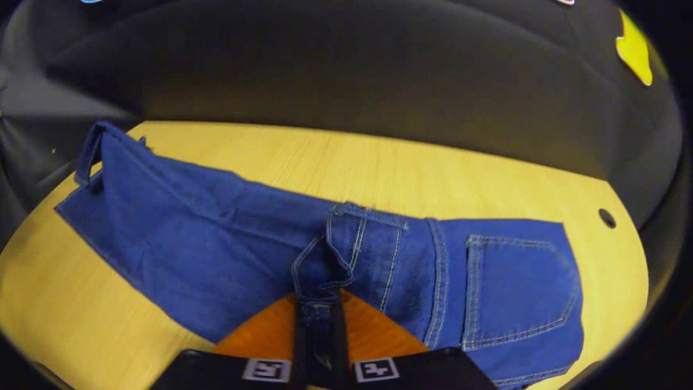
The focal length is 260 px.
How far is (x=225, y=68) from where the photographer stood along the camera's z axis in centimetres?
29.0

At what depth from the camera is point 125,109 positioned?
14.10 inches

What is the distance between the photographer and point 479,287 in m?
0.192

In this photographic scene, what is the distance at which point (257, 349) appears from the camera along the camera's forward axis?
0.080 metres

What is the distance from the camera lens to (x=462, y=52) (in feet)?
0.784

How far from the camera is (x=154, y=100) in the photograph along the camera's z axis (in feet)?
1.126

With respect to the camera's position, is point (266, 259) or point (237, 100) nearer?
point (266, 259)

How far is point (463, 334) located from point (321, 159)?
283mm

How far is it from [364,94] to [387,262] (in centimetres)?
24.9

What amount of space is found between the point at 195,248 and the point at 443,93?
358 millimetres

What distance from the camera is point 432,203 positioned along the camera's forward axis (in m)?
0.288

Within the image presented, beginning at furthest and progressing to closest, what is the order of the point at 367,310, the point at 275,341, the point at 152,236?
the point at 152,236 > the point at 367,310 > the point at 275,341

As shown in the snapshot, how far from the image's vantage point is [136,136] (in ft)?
1.196

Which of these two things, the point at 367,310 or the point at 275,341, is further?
the point at 367,310

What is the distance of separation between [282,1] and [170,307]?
0.378m

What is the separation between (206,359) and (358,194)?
0.806 feet

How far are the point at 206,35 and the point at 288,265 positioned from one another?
0.346 metres

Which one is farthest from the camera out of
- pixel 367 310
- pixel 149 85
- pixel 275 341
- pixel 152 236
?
pixel 149 85

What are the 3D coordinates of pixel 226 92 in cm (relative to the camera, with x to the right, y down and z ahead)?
(-18.5, -18.4, 33.2)

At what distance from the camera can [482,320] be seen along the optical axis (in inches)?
6.55

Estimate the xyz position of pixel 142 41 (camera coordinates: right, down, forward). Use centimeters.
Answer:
(-31.1, -28.0, 22.2)

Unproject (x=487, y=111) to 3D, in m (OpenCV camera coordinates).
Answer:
(0.213, -0.132, 0.307)

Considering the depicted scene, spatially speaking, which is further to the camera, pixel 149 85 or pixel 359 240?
pixel 149 85
